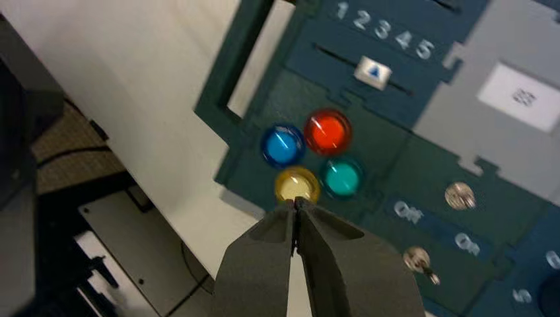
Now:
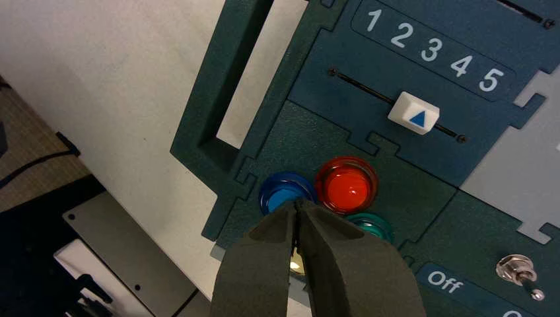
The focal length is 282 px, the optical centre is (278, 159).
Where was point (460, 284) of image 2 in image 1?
[419, 213]
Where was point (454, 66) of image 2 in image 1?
[398, 39]
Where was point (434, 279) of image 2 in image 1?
[398, 208]
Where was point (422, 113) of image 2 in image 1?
[376, 68]
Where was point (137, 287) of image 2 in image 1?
[141, 281]
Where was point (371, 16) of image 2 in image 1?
[339, 7]
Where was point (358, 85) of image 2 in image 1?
[333, 55]
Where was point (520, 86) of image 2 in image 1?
[444, 53]
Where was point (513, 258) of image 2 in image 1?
[457, 186]
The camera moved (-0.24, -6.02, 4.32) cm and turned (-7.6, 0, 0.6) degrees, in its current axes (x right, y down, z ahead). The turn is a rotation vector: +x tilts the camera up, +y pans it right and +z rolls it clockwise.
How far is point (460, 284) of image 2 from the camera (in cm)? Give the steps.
Same point in image 1: (419, 213)
Lens distortion: small
With the camera's turn undone = (419, 213) rotated by (7.6, 0, -0.6) degrees = (417, 174)
Parallax in y = 174 - 284 = -110 px
Pixels from centre = 174 - 159 = 15 px
Depth = (focal length * move down - pixels from centre * move ahead) / parallax = (282 * (-6.02) - 15 * 4.32) / (-110) = (-1697.64 - 64.8) / (-110) = -1762.44 / (-110) = 16.0 cm
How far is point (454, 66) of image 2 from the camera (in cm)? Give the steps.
Same point in image 1: (398, 39)
Lens distortion: small
With the camera's turn undone = (398, 39) rotated by (7.6, 0, -0.6) degrees = (405, -10)
Parallax in y = -10 - 66 = -76 px
Pixels from centre = -10 - 159 = -169 px
Depth = (focal length * move down - pixels from centre * move ahead) / parallax = (282 * (-6.02) - (-169) * 4.32) / (-76) = (-1697.64 - (-730.08)) / (-76) = -967.56 / (-76) = 12.7 cm
